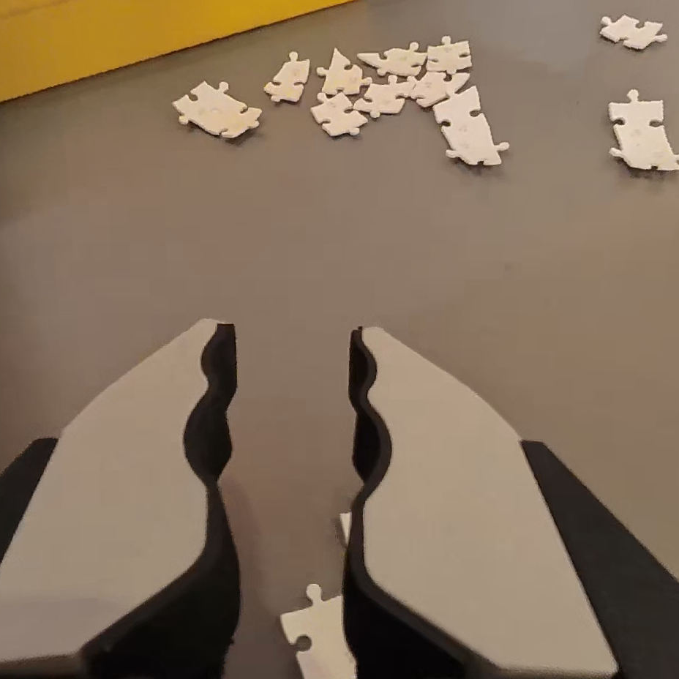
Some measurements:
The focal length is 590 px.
Do you think point <432, 193> or point <589, 572> is closer to the camera?
a) point <589, 572>
b) point <432, 193>
a) point <589, 572>
If I'm looking through this camera, how far away is point <351, 441>?
a) 25 centimeters
b) 13 centimeters
a) 25 centimeters
Tell me how far it is between the grey table located at <542, 286> and point <563, 193>.
a) 11 centimeters
b) 6 centimeters
b) 6 centimeters
